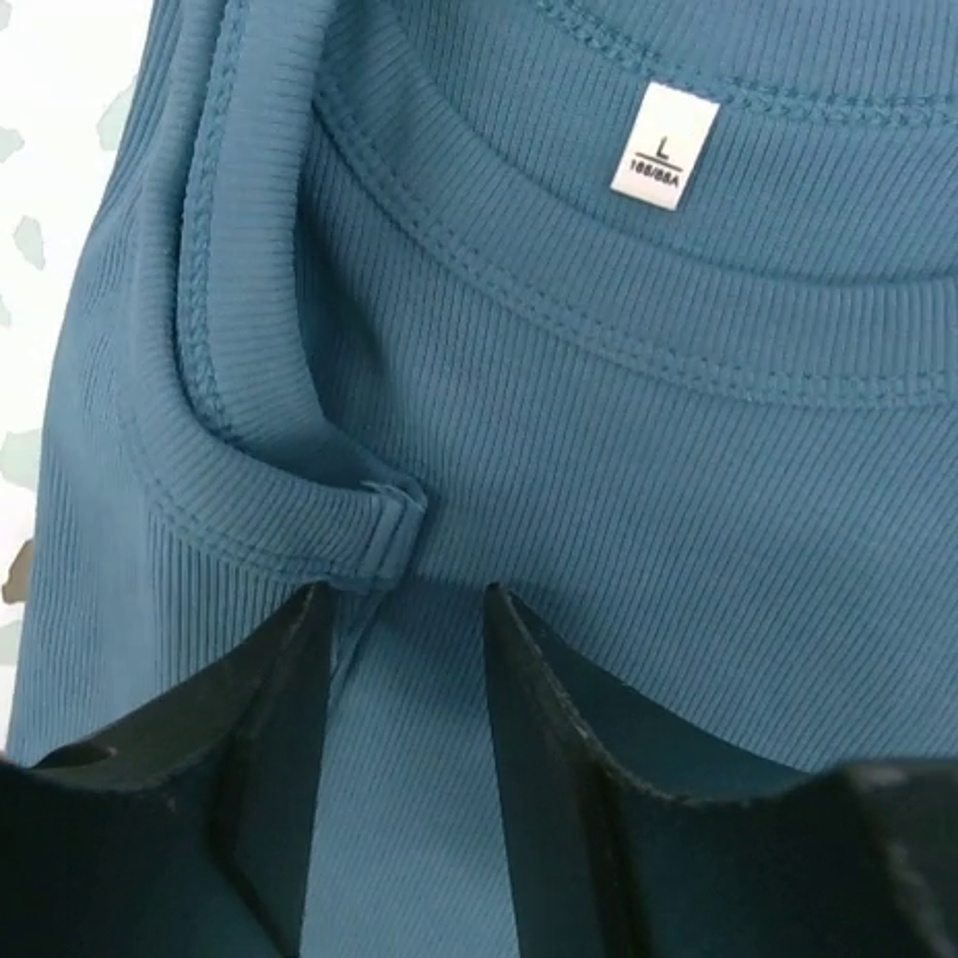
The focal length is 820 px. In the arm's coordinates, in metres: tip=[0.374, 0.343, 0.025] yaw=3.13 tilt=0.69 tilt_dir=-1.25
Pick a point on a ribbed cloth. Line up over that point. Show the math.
Ribbed cloth: at (380, 356)
Spot straight below the gripper: (419, 588)
Error right in the image ~ -0.007 m
Error up in the image ~ 0.045 m
Image right, in the arm's axes = (cos(yaw), sin(yaw)) = (cos(3.13), sin(3.13)) = (-1.000, 0.012)
Image up, in the arm's axes = (-sin(yaw), cos(yaw)) = (-0.012, -1.000)
Move = error right * image right + error up * image up = -0.007 * (-1.000, 0.012) + 0.045 * (-0.012, -1.000) = (0.006, -0.045) m
New position = tip + move = (0.374, 0.343) + (0.006, -0.045) = (0.380, 0.298) m
Distance to move = sqrt(0.006**2 + (-0.045)**2) = 0.045 m
Lined up already (within 0.02 m)? 0.045 >= 0.02, so no
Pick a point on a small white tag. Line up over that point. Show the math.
Small white tag: at (674, 122)
Spot straight below the gripper: (419, 588)
Error right in the image ~ 0.042 m
Error up in the image ~ 0.081 m
Image right, in the arm's axes = (cos(yaw), sin(yaw)) = (cos(3.13), sin(3.13)) = (-1.000, 0.012)
Image up, in the arm's axes = (-sin(yaw), cos(yaw)) = (-0.012, -1.000)
Move = error right * image right + error up * image up = 0.042 * (-1.000, 0.012) + 0.081 * (-0.012, -1.000) = (-0.043, -0.080) m
New position = tip + move = (0.374, 0.343) + (-0.043, -0.080) = (0.331, 0.263) m
Distance to move = sqrt((-0.043)**2 + (-0.080)**2) = 0.091 m
Lined up already (within 0.02 m)? 0.091 >= 0.02, so no
